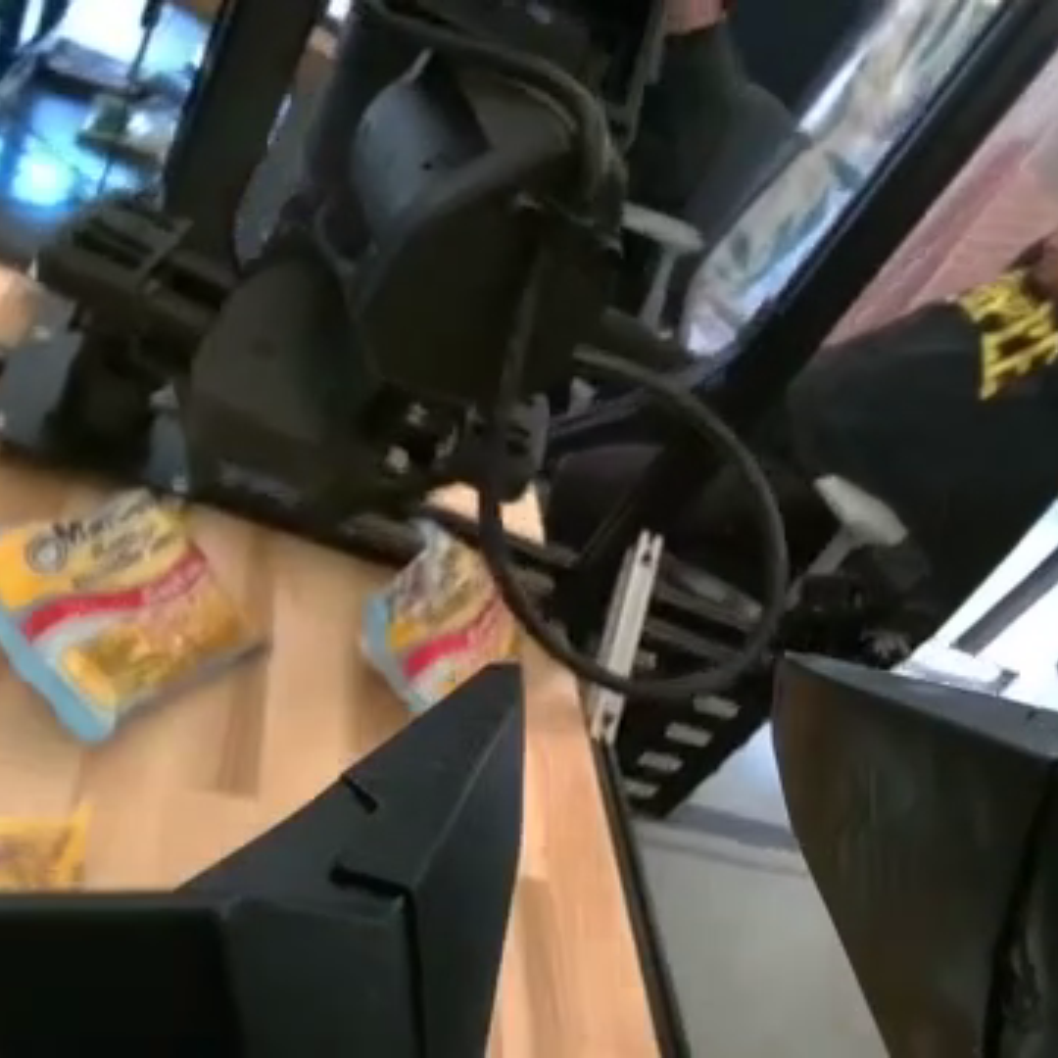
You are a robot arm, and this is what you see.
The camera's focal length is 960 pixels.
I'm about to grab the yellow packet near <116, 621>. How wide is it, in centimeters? 11.0cm
